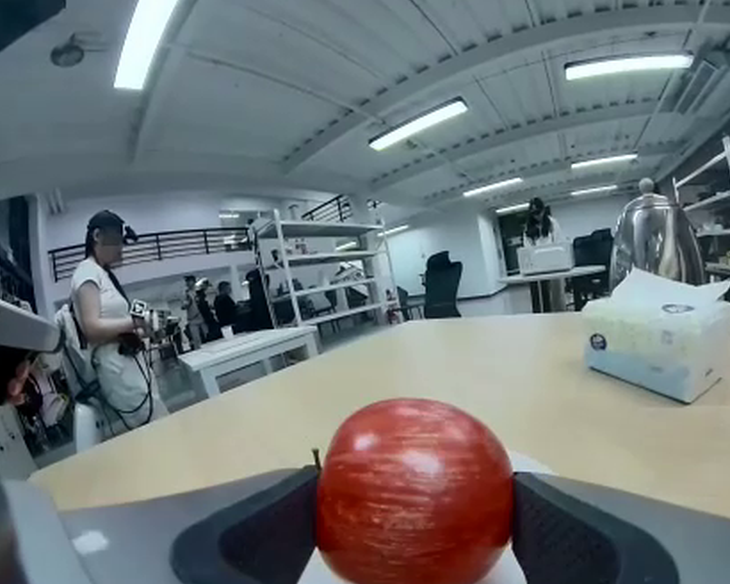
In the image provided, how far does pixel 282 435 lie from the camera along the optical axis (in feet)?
0.920

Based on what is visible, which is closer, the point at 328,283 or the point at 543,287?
the point at 543,287

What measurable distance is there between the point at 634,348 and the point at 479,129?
13.704 feet

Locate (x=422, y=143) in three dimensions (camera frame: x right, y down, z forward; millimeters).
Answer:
(771, -2199, 3742)

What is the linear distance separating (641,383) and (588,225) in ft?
19.739

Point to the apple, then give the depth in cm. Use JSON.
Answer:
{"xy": [413, 497], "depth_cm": 5.6}

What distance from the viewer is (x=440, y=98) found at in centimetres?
266.5

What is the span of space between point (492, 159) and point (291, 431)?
5.201 metres

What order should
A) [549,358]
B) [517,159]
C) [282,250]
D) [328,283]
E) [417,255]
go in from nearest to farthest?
[549,358] < [282,250] < [328,283] < [517,159] < [417,255]

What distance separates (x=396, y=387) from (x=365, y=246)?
437.9 cm

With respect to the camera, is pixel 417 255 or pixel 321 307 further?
pixel 417 255

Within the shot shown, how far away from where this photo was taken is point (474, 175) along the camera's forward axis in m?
4.859

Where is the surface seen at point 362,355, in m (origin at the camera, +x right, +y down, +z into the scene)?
(-0.008, 0.134, 0.568)

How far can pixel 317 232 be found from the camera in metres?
3.843

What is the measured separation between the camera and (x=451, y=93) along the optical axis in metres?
2.570

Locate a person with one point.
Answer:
(107, 323)

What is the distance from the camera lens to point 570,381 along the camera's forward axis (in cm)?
21.8

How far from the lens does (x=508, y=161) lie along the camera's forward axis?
4.293 meters

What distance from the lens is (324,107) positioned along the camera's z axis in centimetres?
268.7
